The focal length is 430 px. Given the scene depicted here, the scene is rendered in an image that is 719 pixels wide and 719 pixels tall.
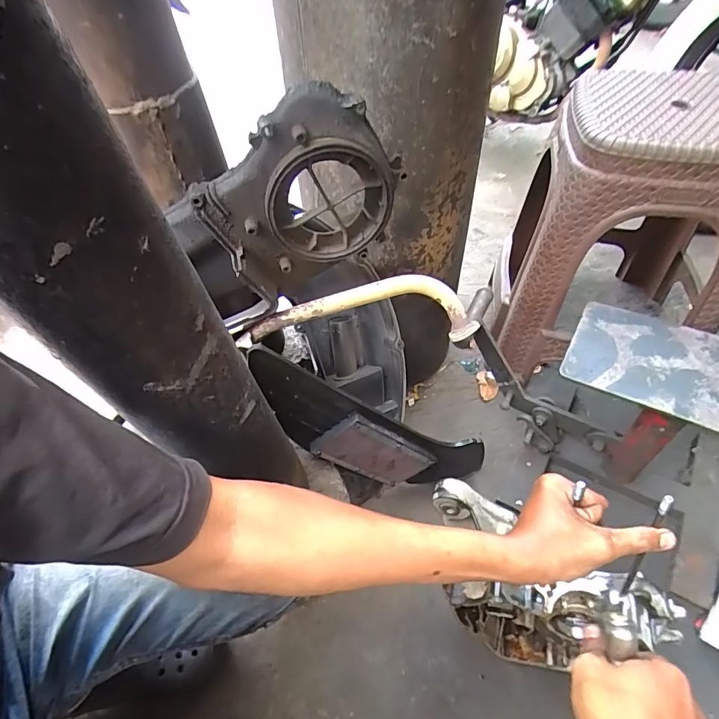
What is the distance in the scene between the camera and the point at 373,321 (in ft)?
2.243

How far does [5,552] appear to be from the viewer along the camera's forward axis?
0.773 ft

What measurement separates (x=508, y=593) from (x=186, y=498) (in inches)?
13.92

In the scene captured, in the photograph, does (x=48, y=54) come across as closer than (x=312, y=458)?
Yes

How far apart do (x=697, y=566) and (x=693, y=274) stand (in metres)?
0.548

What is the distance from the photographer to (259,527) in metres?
0.322

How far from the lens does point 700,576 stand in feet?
2.014

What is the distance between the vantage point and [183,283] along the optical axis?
0.970ft

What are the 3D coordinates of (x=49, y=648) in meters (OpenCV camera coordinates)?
(-0.276, 0.257, 0.384)

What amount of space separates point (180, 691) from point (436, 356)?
0.653 m

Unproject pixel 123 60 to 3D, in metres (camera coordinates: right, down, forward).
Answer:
(-0.203, -0.258, 0.372)

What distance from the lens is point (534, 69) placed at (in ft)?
3.494

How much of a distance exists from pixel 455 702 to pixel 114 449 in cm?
56.4

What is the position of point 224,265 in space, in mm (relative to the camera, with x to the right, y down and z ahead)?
(-158, -110, 507)

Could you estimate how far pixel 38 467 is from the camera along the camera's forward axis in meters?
0.223

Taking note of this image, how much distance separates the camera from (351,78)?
448 millimetres

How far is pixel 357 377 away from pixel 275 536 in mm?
384

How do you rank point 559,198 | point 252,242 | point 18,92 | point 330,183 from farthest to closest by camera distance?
point 559,198 → point 330,183 → point 252,242 → point 18,92

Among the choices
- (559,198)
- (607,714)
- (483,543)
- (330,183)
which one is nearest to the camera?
(607,714)

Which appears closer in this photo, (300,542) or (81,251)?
(81,251)

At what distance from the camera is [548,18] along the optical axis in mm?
1008

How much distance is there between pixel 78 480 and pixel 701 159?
2.300 ft

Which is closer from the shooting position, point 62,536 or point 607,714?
point 62,536
